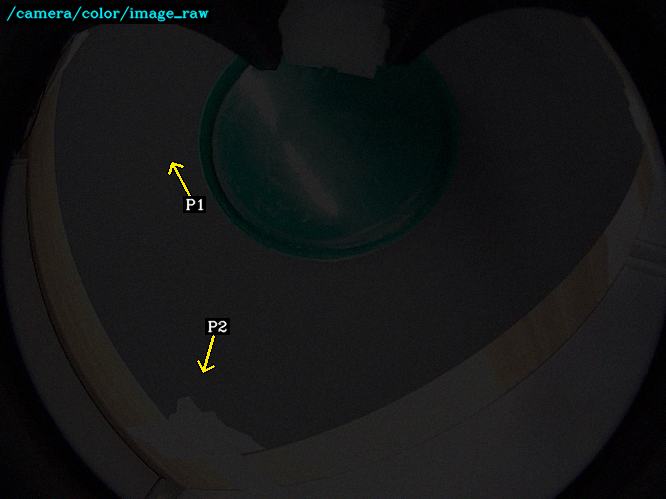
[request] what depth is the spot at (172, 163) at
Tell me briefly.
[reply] About 0.113 m from the camera.
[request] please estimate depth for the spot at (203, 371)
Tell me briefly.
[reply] The spot at (203, 371) sits about 0.126 m away.
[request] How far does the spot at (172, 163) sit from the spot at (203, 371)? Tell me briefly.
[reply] The distance is about 0.086 m.
